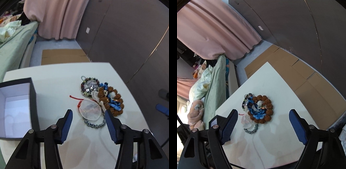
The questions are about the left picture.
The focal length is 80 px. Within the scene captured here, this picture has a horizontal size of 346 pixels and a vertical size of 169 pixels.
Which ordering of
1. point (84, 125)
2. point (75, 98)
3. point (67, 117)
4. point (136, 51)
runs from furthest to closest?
point (136, 51), point (75, 98), point (84, 125), point (67, 117)

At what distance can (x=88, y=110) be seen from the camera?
0.181m

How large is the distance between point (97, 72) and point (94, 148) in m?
0.242

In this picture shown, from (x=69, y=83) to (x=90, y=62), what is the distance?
95.3cm

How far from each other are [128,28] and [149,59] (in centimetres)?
33.4

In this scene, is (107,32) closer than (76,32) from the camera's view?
Yes

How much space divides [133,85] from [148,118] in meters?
0.305

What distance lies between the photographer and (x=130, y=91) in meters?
0.609

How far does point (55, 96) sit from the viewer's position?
0.618ft

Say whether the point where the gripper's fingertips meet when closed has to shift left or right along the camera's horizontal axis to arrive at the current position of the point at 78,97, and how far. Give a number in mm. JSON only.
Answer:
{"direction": "left", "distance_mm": 21}

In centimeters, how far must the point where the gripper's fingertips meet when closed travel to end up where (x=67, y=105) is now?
7.2

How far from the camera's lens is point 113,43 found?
69.7 centimetres

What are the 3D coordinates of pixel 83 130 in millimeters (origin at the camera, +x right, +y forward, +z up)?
(-4, 153, -99)

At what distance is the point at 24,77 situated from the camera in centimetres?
19.1

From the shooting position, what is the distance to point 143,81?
0.489m

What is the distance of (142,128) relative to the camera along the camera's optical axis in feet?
0.592

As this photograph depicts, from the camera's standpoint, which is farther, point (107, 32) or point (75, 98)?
point (107, 32)

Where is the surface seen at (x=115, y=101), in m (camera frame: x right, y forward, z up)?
(0.086, 0.205, -0.047)

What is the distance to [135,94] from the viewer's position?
0.565 meters

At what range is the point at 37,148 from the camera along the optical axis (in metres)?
0.047

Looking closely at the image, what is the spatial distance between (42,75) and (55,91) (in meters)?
0.072

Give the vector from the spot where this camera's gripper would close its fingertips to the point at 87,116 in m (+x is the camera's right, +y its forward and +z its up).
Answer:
(0.001, 0.043, -0.027)

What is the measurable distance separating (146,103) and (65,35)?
64.21 inches

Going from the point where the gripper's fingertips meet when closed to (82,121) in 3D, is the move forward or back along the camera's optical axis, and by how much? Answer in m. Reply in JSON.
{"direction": "forward", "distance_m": 0.039}

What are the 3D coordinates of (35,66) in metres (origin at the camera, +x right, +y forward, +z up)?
(-0.164, 0.230, 0.062)

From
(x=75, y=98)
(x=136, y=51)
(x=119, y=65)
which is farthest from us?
(x=119, y=65)
